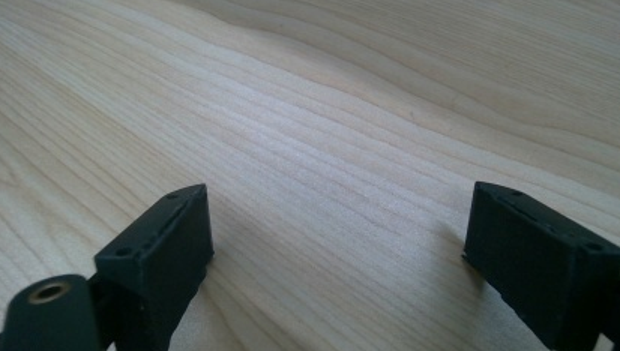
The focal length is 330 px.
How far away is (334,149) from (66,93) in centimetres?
11.2

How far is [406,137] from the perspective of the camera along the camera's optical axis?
0.123m

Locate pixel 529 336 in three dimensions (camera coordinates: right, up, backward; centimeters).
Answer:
(6.1, -4.5, -8.9)

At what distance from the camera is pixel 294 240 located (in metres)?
0.103

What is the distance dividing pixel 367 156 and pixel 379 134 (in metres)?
0.012

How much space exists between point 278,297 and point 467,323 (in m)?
0.054

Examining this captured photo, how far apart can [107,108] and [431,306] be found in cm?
13.7

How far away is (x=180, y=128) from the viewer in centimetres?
12.5

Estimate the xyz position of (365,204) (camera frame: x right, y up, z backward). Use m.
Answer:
(0.019, -0.010, -0.109)

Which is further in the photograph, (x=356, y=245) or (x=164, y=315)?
(x=356, y=245)

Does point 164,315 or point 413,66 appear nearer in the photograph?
point 164,315

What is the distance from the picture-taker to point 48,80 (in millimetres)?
137

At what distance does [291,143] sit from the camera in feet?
0.399

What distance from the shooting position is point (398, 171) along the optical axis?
11.5 cm

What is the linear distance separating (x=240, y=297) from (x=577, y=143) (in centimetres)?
13.2

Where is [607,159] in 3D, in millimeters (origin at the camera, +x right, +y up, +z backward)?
(108, 6, -117)

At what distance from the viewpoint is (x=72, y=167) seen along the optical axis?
0.116 m

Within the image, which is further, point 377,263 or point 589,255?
point 377,263

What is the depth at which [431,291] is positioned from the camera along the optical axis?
95 mm

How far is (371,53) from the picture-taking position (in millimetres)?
145

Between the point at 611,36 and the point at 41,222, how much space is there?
245 millimetres

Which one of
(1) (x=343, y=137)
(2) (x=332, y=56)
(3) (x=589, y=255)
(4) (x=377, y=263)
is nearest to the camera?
(3) (x=589, y=255)

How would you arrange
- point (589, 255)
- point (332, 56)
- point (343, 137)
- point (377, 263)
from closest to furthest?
point (589, 255) → point (377, 263) → point (343, 137) → point (332, 56)
